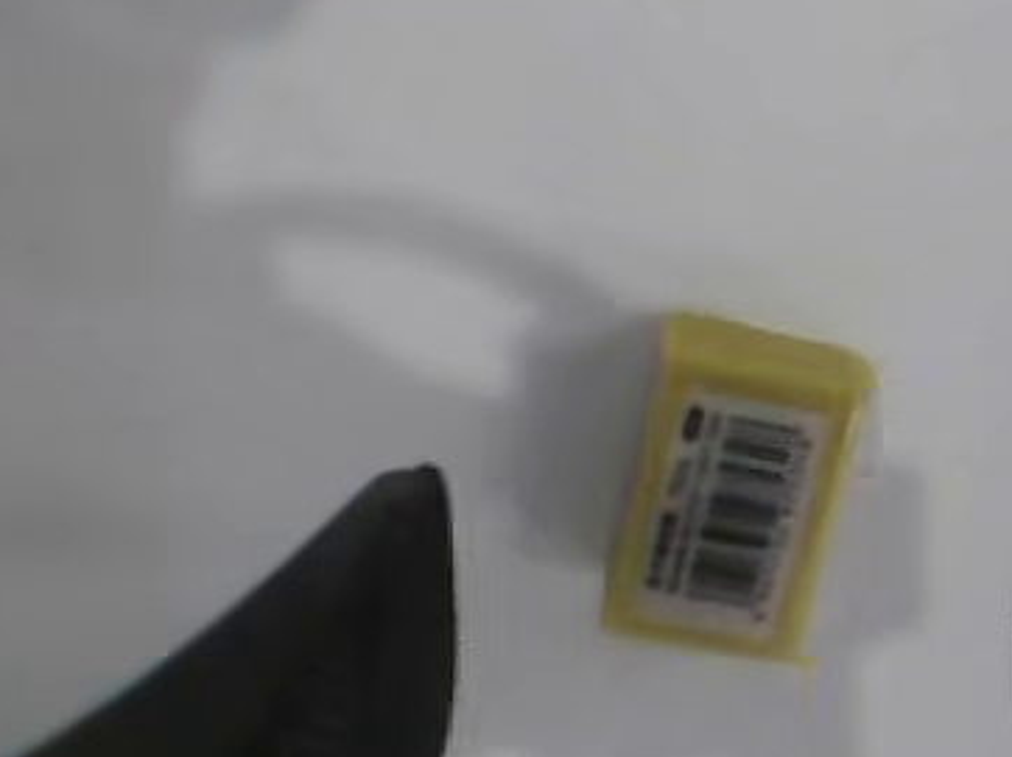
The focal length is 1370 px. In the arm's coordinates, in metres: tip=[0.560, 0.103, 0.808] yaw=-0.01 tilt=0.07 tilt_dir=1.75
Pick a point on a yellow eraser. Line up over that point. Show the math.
Yellow eraser: at (733, 484)
Going straight down, the gripper lands at: (735, 487)
Offset right in the image ≈ 0.000 m
Offset up in the image ≈ 0.000 m
Image right, in the arm's axes = (cos(yaw), sin(yaw)) = (cos(-0.01), sin(-0.01)) = (1.000, -0.010)
Image up, in the arm's axes = (-sin(yaw), cos(yaw)) = (0.010, 1.000)
Move = offset right × image right + offset up × image up = 0.000 × (1.000, -0.010) + 0.000 × (0.010, 1.000) = (0.000, 0.000) m
Target = tip + move = (0.560, 0.103) + (0.000, 0.000) = (0.560, 0.103) m
Length of the move = √(0.000² + 0.000²) = 0.000 m
Lined up before moving (within 0.02 m)? 0.000 < 0.02, so yes
